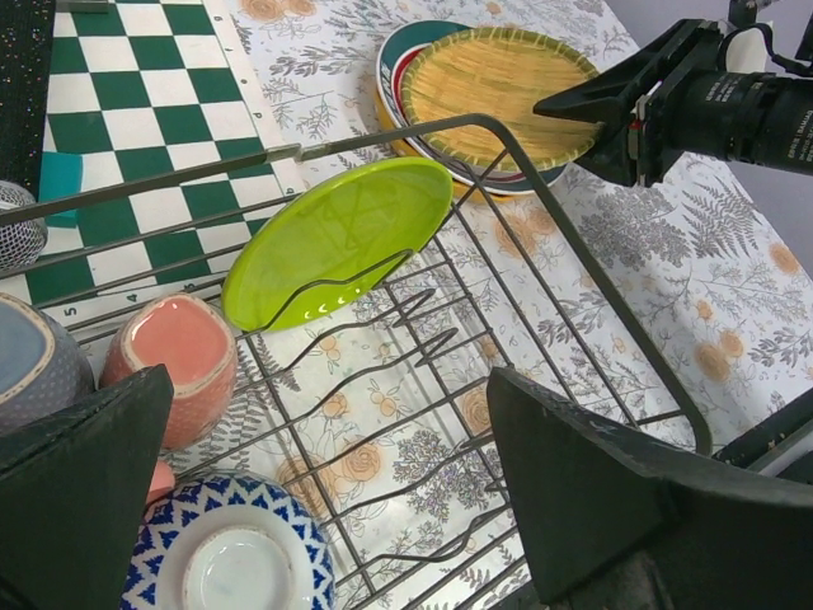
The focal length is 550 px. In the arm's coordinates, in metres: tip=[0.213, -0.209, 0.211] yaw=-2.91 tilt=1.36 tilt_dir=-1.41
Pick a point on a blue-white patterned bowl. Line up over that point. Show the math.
Blue-white patterned bowl: pixel (230, 552)
Spot straight below the gripper: (234, 473)
Error right in the image: about -0.003 m
Error up in the image: about -0.037 m
Image right, in the arm's axes = (cos(yaw), sin(yaw)) = (cos(-2.91), sin(-2.91)) = (-0.973, -0.230)
Image up, in the arm's axes = (-sin(yaw), cos(yaw)) = (0.230, -0.973)
Move = error right * image right + error up * image up = -0.003 * (-0.973, -0.230) + (-0.037) * (0.230, -0.973) = (-0.006, 0.037) m
New position = tip + move = (0.213, -0.209) + (-0.006, 0.037) = (0.207, -0.172) m
Length of the move = sqrt((-0.006)^2 + 0.037^2) = 0.037 m
Lined up before moving (within 0.02 m)? 0.037 >= 0.02, so no
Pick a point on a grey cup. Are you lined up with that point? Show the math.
Grey cup: pixel (3, 367)
Spot straight below the gripper: (234, 473)
Error right in the image: about -0.100 m
Error up in the image: about 0.022 m
Image right, in the arm's axes = (cos(yaw), sin(yaw)) = (cos(-2.91), sin(-2.91)) = (-0.973, -0.230)
Image up, in the arm's axes = (-sin(yaw), cos(yaw)) = (0.230, -0.973)
Move = error right * image right + error up * image up = -0.100 * (-0.973, -0.230) + 0.022 * (0.230, -0.973) = (0.102, 0.002) m
New position = tip + move = (0.213, -0.209) + (0.102, 0.002) = (0.315, -0.207) m
Length of the move = sqrt(0.102^2 + 0.002^2) = 0.102 m
Lined up (within 0.02 m)? 0.102 >= 0.02, so no
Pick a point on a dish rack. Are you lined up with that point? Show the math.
Dish rack: pixel (410, 304)
Spot straight below the gripper: (234, 473)
Error right in the image: about 0.131 m
Error up in the image: about 0.144 m
Image right, in the arm's axes = (cos(yaw), sin(yaw)) = (cos(-2.91), sin(-2.91)) = (-0.973, -0.230)
Image up, in the arm's axes = (-sin(yaw), cos(yaw)) = (0.230, -0.973)
Move = error right * image right + error up * image up = 0.131 * (-0.973, -0.230) + 0.144 * (0.230, -0.973) = (-0.094, -0.170) m
New position = tip + move = (0.213, -0.209) + (-0.094, -0.170) = (0.119, -0.379) m
Length of the move = sqrt((-0.094)^2 + (-0.170)^2) = 0.194 m
Lined up (within 0.02 m)? 0.194 >= 0.02, so no
